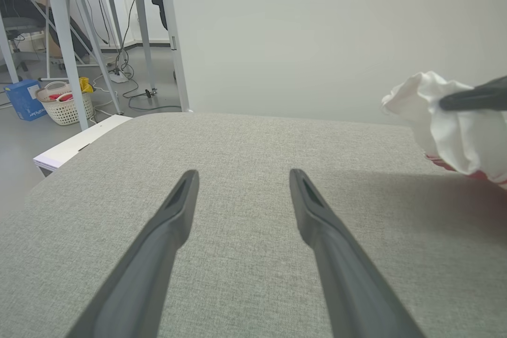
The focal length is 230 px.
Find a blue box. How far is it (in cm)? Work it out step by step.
Pixel: (20, 90)
Edges: (20, 81), (33, 118)
Size in pixels = √((33 - 20)² + (118 - 81)²) = 39 px
Physical size ≈ 20.8 cm
Distance = focal length · physical size / size in pixels = 230 · 20.8 / 39 = 122.7 cm
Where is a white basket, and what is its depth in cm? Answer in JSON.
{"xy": [60, 109], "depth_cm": 117.8}
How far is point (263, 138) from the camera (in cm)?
34.3
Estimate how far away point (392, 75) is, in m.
0.52
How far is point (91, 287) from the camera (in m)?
0.18
